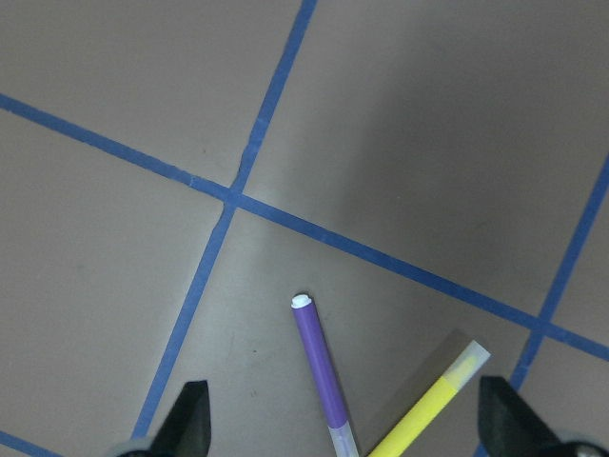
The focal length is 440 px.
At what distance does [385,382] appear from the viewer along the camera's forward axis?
32.7cm

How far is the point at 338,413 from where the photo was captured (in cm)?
32.1

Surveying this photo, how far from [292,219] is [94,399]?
202 mm

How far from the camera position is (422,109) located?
1.018 ft

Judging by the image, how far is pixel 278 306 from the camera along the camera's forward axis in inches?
12.77

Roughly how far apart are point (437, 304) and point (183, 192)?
0.201 m

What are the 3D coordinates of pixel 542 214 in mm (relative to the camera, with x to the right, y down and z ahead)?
(169, -11, 316)

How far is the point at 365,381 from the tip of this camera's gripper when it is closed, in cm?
17.9

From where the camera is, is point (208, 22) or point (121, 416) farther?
point (121, 416)

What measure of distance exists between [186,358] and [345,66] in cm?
24.1

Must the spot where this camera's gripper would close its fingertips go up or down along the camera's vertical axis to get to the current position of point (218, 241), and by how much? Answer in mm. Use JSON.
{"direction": "up", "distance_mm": 49}

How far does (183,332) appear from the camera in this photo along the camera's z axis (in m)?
0.327

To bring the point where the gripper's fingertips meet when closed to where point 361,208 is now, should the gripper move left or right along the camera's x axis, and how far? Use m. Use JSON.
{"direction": "right", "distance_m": 0.026}

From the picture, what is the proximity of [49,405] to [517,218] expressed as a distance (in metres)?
0.373

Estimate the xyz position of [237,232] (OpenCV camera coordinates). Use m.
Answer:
(-0.051, 0.002, 0.320)

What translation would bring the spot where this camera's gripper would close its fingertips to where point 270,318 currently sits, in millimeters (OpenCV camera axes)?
(-39, 8, 165)

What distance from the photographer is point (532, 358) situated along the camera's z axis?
32.5 cm

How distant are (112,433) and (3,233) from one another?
0.169 meters

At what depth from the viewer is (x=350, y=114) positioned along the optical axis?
12.26 inches

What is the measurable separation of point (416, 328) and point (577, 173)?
0.159 meters

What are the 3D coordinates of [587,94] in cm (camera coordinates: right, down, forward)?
(19.7, -9.5, 30.8)

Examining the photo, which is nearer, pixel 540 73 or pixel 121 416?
pixel 540 73

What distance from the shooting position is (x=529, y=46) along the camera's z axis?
0.306 metres

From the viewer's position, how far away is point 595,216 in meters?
0.315
